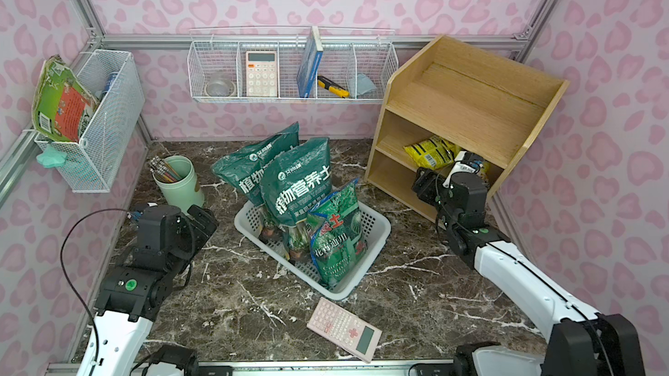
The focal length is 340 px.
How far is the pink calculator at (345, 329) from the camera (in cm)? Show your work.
Physical size ≈ 8.0 cm
Opposite edges: (336, 344), (354, 314)
Apparent size = √((354 − 336)² + (344 − 314)²) = 35 px
Distance = focal length × physical size / apparent size = 340 × 8.0 / 35 = 77.7 cm
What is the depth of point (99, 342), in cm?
43.8
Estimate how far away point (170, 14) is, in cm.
93.2
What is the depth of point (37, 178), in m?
0.769
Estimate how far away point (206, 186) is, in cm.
110.8
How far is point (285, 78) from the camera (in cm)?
104.6
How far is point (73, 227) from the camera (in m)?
0.577
